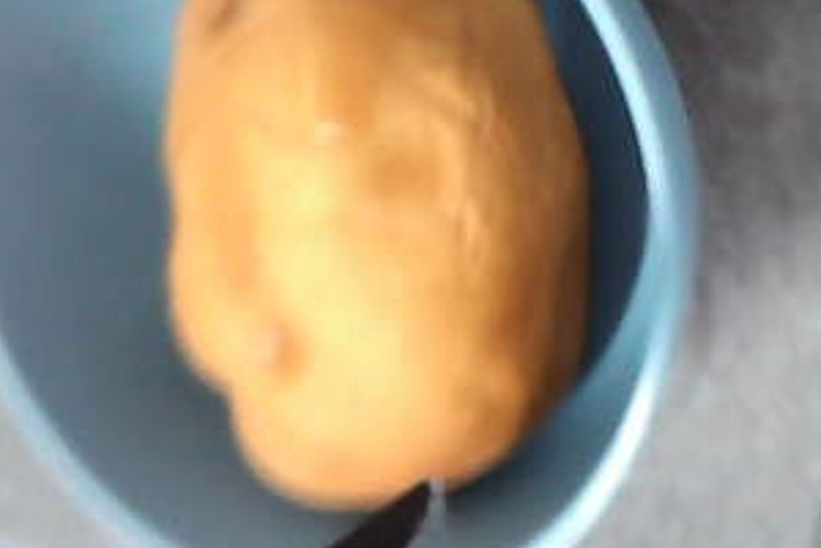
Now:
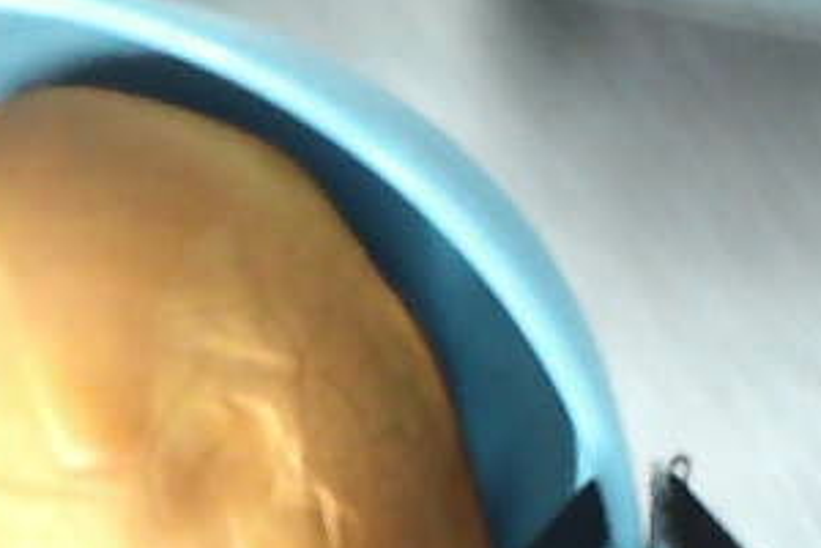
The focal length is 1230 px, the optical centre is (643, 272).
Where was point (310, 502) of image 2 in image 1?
moved
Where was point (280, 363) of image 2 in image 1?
moved
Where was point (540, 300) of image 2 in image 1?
moved
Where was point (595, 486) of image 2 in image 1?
on the gripper
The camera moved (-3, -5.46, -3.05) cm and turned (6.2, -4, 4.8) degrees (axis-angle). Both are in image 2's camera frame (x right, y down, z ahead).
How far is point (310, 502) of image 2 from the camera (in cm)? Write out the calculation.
Match in image 1: it moved, so can't triangulate
Depth ≈ 12.0 cm
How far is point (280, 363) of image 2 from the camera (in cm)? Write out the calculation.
Match in image 1: it moved, so can't triangulate
Depth ≈ 12.3 cm
